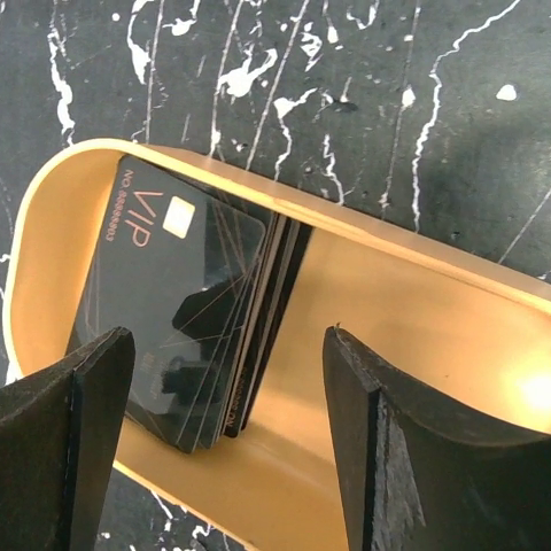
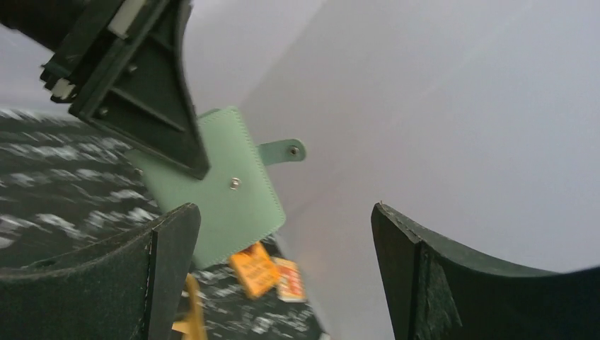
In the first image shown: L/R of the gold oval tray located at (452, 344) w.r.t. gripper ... Right
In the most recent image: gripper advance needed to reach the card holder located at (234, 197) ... 5.1cm
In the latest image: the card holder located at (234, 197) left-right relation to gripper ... Left
